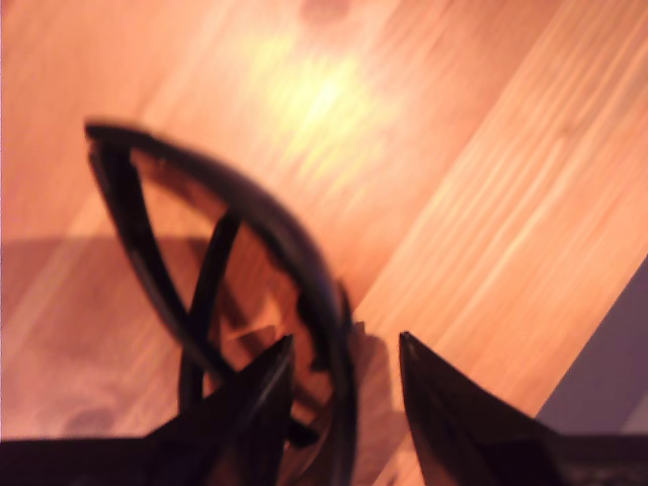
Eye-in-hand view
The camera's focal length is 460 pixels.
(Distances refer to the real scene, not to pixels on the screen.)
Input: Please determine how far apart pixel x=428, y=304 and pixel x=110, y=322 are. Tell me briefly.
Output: About 11.0 cm.
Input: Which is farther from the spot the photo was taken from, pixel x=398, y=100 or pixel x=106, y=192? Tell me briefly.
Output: Pixel x=398, y=100 is further.
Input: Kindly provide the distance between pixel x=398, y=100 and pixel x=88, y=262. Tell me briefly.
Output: Best guess: 11.5 cm.
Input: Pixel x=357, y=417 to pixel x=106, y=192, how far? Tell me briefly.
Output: ~11.3 cm
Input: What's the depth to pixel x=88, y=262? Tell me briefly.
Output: About 14.8 cm from the camera.
